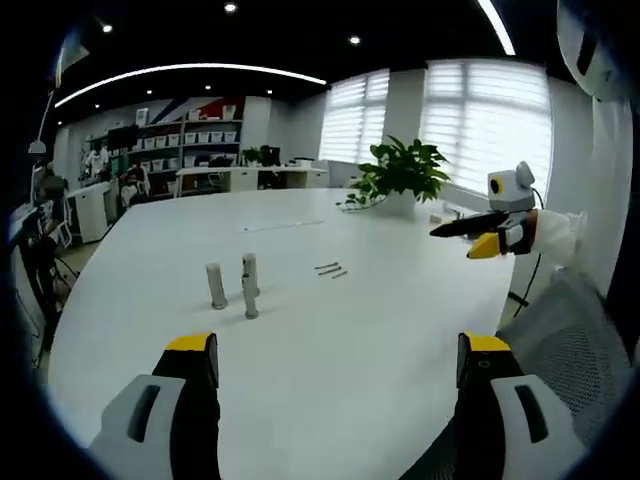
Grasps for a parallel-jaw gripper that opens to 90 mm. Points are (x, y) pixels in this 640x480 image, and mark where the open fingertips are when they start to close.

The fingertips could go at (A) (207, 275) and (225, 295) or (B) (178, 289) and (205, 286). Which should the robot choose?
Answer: A

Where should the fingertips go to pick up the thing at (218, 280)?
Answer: [[202, 287], [229, 283]]

